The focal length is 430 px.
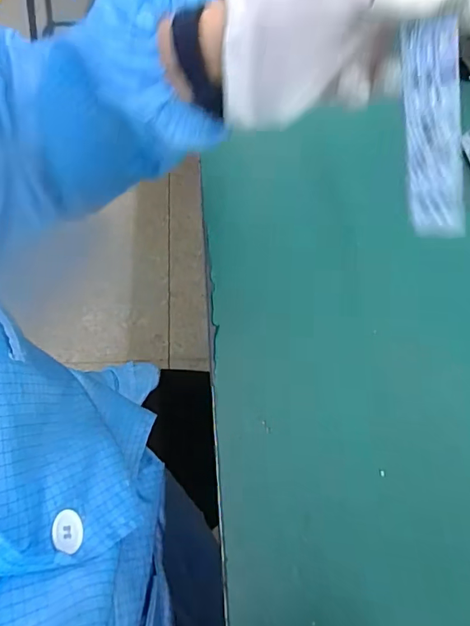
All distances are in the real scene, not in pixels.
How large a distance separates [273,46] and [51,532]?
0.861ft

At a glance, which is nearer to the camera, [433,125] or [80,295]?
[433,125]

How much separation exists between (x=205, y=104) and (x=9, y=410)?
0.641 feet

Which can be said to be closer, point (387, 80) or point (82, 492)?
point (387, 80)

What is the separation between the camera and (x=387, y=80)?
207 millimetres

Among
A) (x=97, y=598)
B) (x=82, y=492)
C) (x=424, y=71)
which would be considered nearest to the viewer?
(x=424, y=71)

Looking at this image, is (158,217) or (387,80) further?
(158,217)

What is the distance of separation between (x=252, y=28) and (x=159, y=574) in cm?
37.7

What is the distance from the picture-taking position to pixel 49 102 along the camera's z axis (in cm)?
24.2

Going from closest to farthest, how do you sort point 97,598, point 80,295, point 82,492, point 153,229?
1. point 97,598
2. point 82,492
3. point 80,295
4. point 153,229

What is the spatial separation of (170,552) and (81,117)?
14.73 inches

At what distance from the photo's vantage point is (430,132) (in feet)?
0.71

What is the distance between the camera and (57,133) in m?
0.26

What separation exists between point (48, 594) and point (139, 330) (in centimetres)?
87.7

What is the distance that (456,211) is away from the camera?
232 mm

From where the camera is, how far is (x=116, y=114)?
0.23 m

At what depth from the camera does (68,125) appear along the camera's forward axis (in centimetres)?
25.0

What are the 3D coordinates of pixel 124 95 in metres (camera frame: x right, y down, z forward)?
(-0.063, -0.124, 0.214)

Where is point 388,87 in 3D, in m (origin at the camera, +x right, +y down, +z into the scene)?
(0.077, -0.120, 0.209)

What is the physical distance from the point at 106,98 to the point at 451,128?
0.18 m

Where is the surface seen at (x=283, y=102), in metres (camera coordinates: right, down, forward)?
(0.025, -0.121, 0.223)

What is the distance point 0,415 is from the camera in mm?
209

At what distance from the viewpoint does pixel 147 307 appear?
1.11 meters
